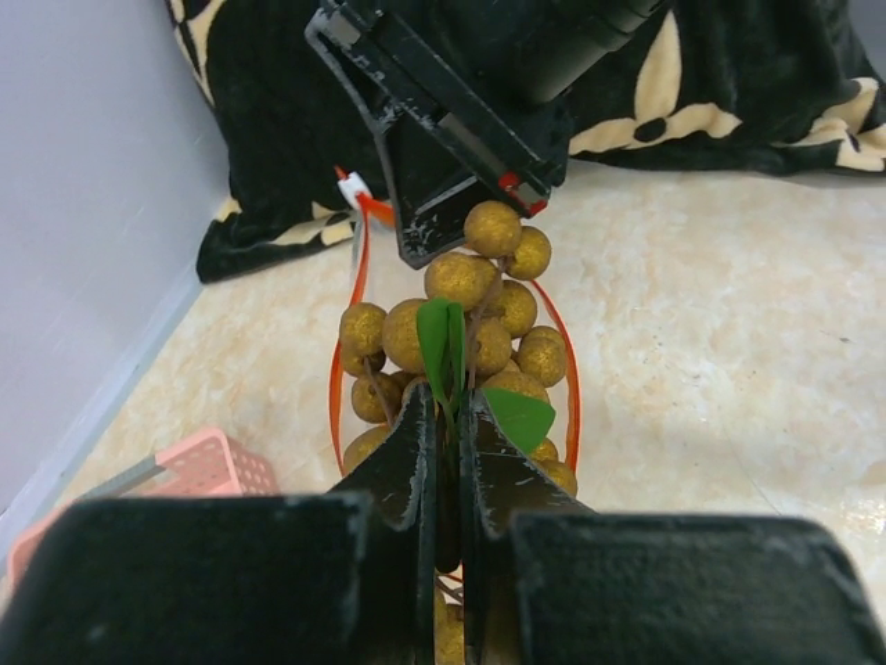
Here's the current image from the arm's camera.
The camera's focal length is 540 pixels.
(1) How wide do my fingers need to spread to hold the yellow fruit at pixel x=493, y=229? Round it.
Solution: Approx. 2 cm
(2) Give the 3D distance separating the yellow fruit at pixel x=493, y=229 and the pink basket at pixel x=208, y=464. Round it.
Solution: Approx. 39 cm
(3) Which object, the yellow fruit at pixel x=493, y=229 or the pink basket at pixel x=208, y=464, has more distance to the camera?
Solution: The pink basket
